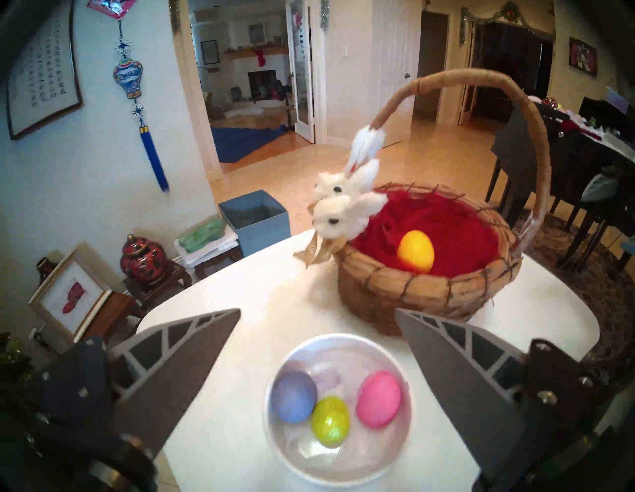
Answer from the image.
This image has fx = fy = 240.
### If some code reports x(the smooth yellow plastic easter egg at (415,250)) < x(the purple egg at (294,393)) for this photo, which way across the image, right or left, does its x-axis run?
left

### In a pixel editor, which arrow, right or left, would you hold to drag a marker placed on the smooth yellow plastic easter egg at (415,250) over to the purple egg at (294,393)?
left

